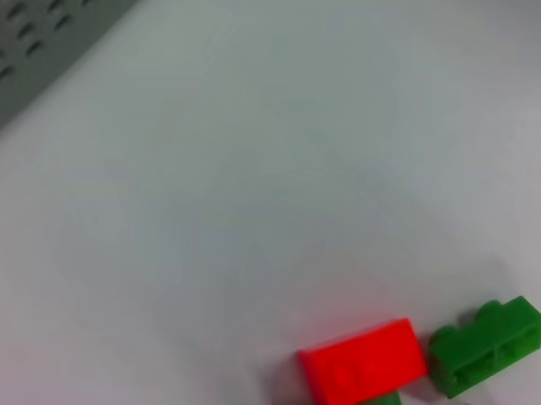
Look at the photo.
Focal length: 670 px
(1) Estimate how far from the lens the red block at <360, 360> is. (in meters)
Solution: Around 0.178 meters
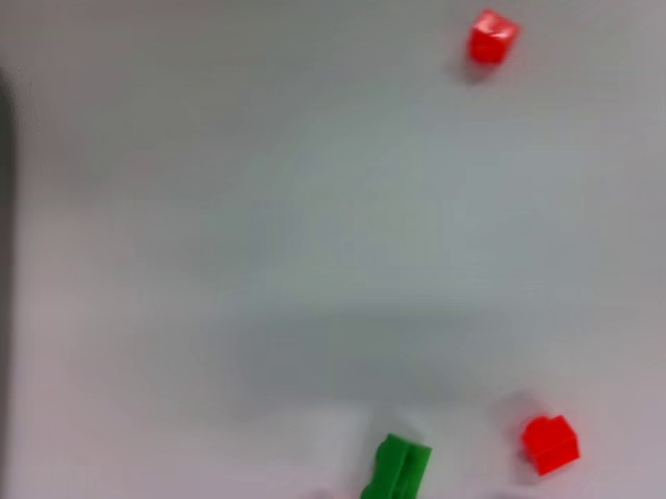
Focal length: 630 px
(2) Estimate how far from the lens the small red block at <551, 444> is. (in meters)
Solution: Around 0.211 meters
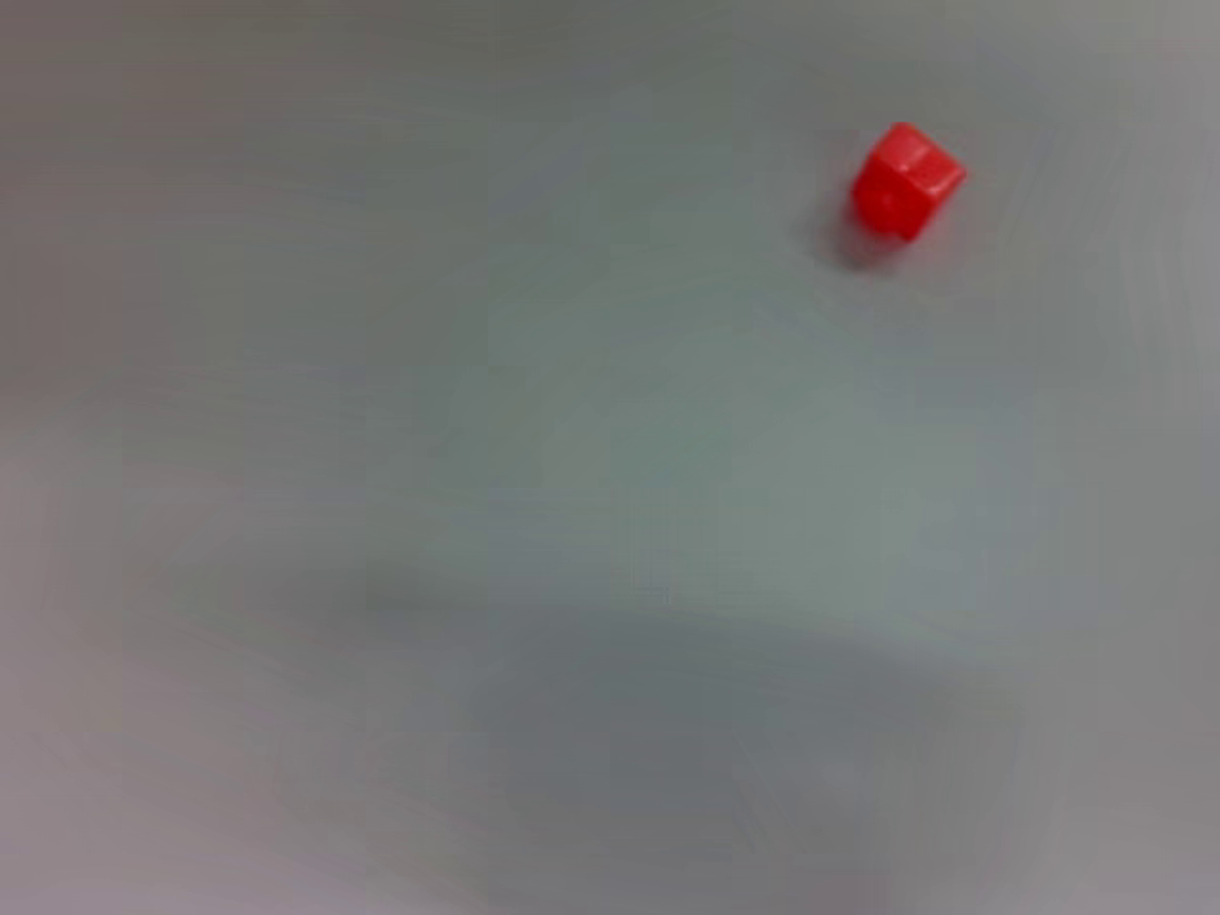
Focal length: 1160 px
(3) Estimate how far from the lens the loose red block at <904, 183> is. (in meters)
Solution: Around 0.209 meters
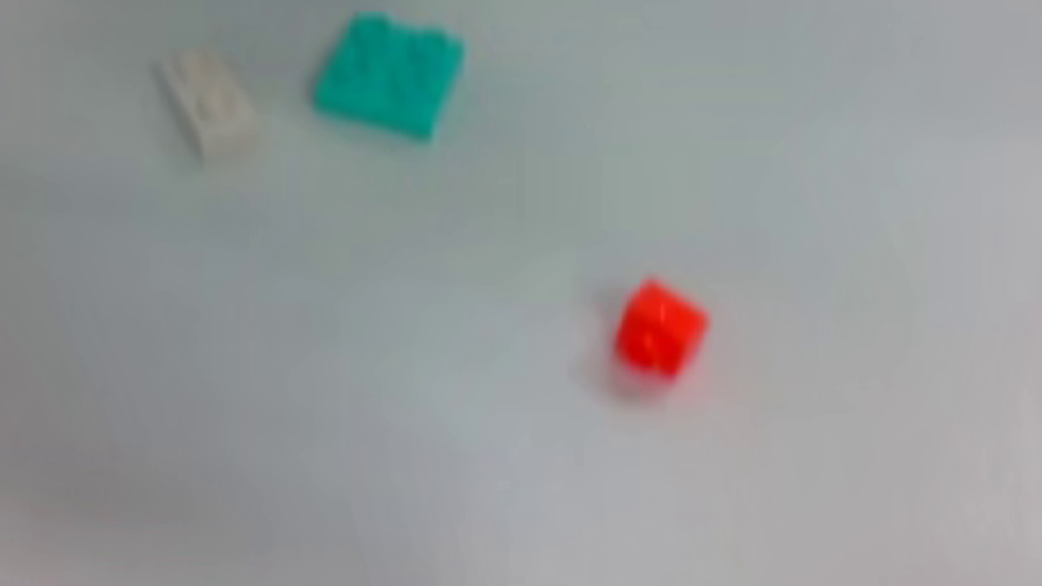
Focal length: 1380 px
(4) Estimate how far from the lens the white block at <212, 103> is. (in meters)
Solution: Around 0.339 meters
